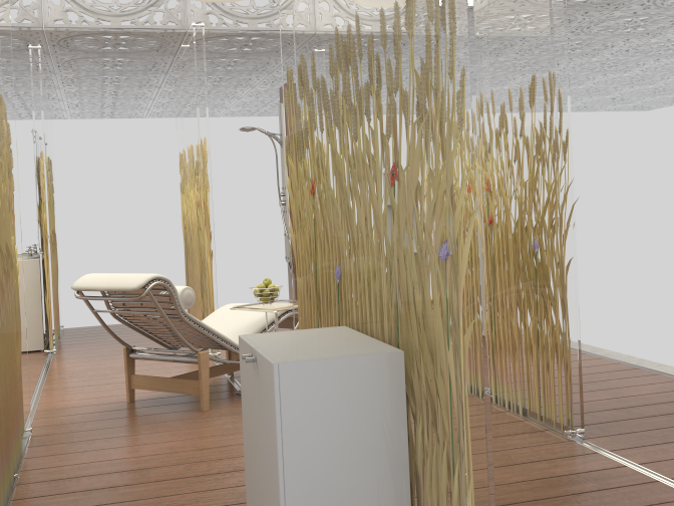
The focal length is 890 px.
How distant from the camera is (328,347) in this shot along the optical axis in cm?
253

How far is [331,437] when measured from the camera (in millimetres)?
2361

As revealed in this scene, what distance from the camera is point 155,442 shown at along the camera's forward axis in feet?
14.8

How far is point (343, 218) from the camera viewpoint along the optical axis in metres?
2.95

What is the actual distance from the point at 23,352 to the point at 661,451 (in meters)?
3.07

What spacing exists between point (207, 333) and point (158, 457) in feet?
3.57

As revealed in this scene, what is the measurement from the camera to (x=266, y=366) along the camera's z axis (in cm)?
242

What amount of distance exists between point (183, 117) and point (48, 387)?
2.83 meters

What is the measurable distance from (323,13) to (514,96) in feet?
5.43

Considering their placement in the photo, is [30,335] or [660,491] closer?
[660,491]

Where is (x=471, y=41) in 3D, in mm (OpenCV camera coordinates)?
(317, -496, 2061)

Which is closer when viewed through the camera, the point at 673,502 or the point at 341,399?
the point at 341,399

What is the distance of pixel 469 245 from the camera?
81.4 inches

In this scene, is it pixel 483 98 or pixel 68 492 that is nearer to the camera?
pixel 68 492

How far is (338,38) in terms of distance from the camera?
2.88m

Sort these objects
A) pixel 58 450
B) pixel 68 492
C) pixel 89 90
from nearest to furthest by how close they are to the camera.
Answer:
pixel 68 492
pixel 58 450
pixel 89 90

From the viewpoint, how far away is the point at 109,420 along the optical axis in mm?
5047

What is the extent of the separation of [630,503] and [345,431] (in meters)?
1.43

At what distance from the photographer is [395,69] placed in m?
2.36

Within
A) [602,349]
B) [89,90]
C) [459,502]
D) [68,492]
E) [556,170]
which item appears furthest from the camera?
[89,90]

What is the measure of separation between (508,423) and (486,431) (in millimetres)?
2477

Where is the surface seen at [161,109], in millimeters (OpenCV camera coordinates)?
(-2754, -2255, 14048)

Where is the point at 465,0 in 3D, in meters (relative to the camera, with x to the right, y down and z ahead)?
(0.30, -0.59, 2.06)
